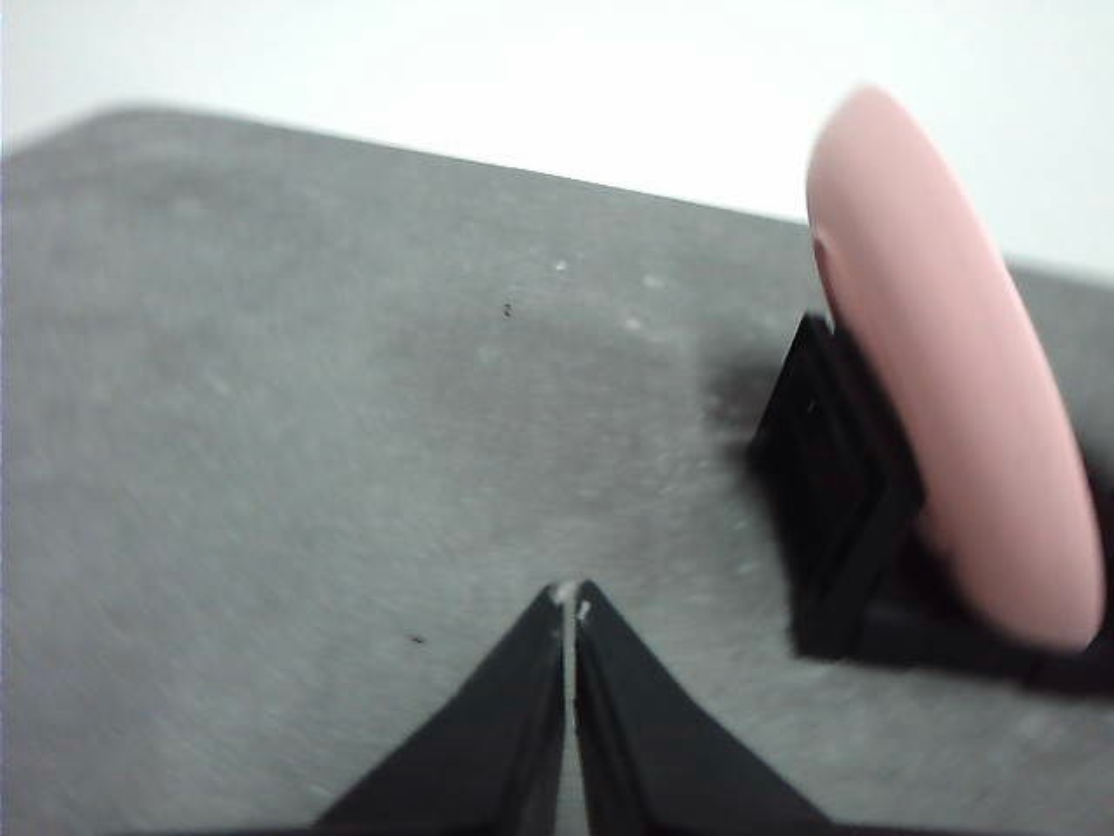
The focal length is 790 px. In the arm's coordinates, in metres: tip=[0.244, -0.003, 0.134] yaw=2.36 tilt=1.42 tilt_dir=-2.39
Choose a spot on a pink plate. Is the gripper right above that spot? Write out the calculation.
Pink plate: pixel (949, 366)
Going straight down, the gripper lands: below the image
Error right in the image ≈ 0.101 m
Error up in the image ≈ 0.101 m
Image right, in the arm's axes = (cos(yaw), sin(yaw)) = (cos(2.36), sin(2.36)) = (-0.710, 0.704)
Image up, in the arm's axes = (-sin(yaw), cos(yaw)) = (-0.704, -0.710)
Move = error right * image right + error up * image up = 0.101 * (-0.710, 0.704) + 0.101 * (-0.704, -0.710) = (-0.143, -0.001) m
Goal = tip + move = (0.244, -0.003) + (-0.143, -0.001) = (0.101, -0.004) m
Length of the move = sqrt((-0.143)^2 + (-0.001)^2) = 0.143 m
Lined up (within 0.02 m)? 0.143 >= 0.02, so no
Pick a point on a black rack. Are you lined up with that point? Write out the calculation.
Black rack: pixel (845, 497)
Going straight down, the gripper lands: below the image
Error right in the image ≈ 0.109 m
Error up in the image ≈ 0.134 m
Image right, in the arm's axes = (cos(yaw), sin(yaw)) = (cos(2.36), sin(2.36)) = (-0.710, 0.704)
Image up, in the arm's axes = (-sin(yaw), cos(yaw)) = (-0.704, -0.710)
Move = error right * image right + error up * image up = 0.109 * (-0.710, 0.704) + 0.134 * (-0.704, -0.710) = (-0.172, -0.018) m
Goal = tip + move = (0.244, -0.003) + (-0.172, -0.018) = (0.072, -0.021) m
Length of the move = sqrt((-0.172)^2 + (-0.018)^2) = 0.173 m
Lined up (within 0.02 m)? 0.173 >= 0.02, so no
